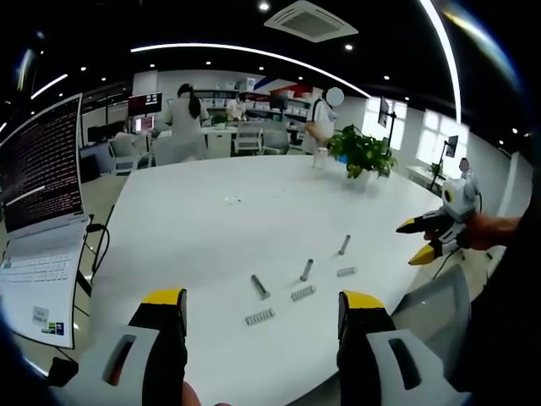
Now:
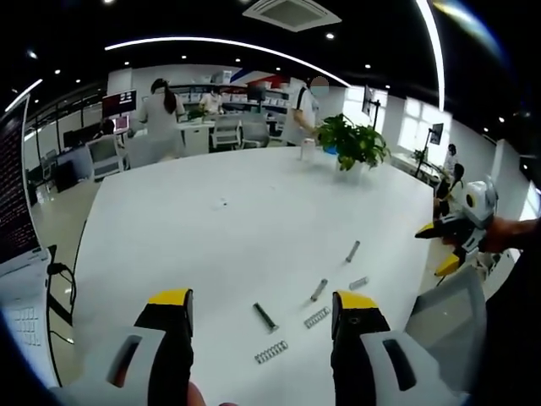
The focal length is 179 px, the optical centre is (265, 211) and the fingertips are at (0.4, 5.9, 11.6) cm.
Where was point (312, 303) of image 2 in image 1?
[301, 282]
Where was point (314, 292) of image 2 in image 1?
[303, 272]
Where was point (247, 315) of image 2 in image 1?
[244, 284]
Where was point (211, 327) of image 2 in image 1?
[213, 291]
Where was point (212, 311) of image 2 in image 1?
[216, 280]
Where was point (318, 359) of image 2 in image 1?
[300, 329]
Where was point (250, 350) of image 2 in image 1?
[242, 312]
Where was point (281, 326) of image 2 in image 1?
[271, 295]
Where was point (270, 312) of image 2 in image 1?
[264, 283]
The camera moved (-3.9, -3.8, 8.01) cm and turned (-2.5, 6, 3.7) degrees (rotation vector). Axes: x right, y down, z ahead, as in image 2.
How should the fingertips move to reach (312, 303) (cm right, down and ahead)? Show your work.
In image 1: (301, 282)
Lens distortion: too large to triangulate
Depth ≈ 29.5 cm
Right of the camera ≈ 8.7 cm
Down from the camera ≈ 17.2 cm
Offset = (right, down, depth) - fingertips = (8.7, 17.2, 29.5) - (0.4, 5.9, 11.6) = (8.3, 11.3, 17.9) cm
Would the fingertips close on that exact spot? no
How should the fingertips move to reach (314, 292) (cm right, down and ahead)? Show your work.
In image 1: (303, 272)
Lens distortion: too large to triangulate
Depth ≈ 29.2 cm
Right of the camera ≈ 8.9 cm
Down from the camera ≈ 14.7 cm
Offset = (right, down, depth) - fingertips = (8.9, 14.7, 29.2) - (0.4, 5.9, 11.6) = (8.5, 8.8, 17.6) cm
Would the fingertips close on that exact spot? no
